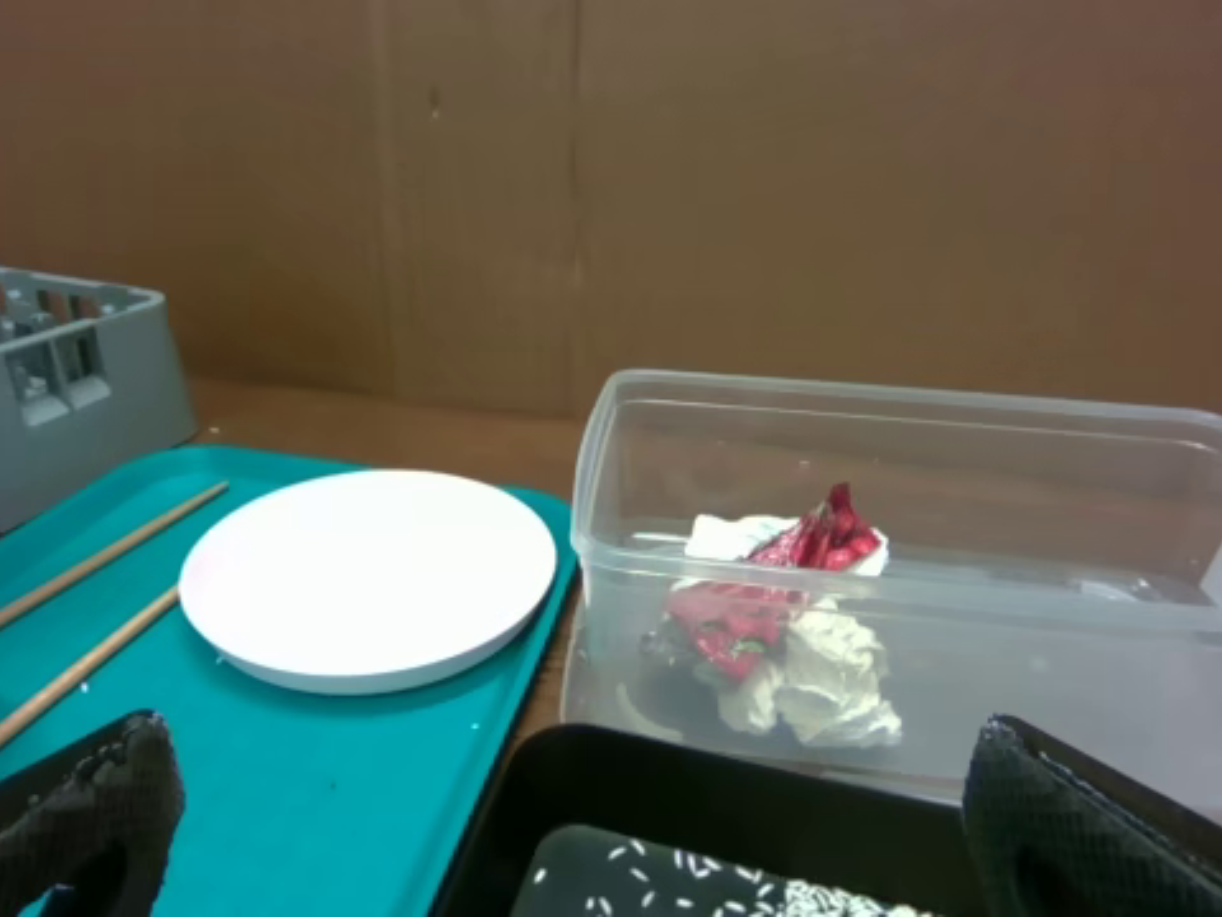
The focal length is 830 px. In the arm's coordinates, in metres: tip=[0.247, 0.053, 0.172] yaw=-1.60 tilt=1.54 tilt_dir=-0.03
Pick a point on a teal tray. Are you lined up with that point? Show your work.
Teal tray: pixel (334, 780)
Where the gripper would land, going straight down: below the image
Gap right in the image ≈ -0.087 m
Gap up in the image ≈ 0.160 m
Image right, in the arm's axes = (cos(yaw), sin(yaw)) = (cos(-1.60), sin(-1.60)) = (-0.029, -1.000)
Image up, in the arm's axes = (-sin(yaw), cos(yaw)) = (1.000, -0.029)
Move = gap right * image right + gap up * image up = -0.087 * (-0.029, -1.000) + 0.160 * (1.000, -0.029) = (0.163, 0.082) m
Goal = tip + move = (0.247, 0.053) + (0.163, 0.082) = (0.410, 0.135) m
Distance to move = sqrt(0.163^2 + 0.082^2) = 0.182 m
Lined up (within 0.02 m)? 0.182 >= 0.02, so no
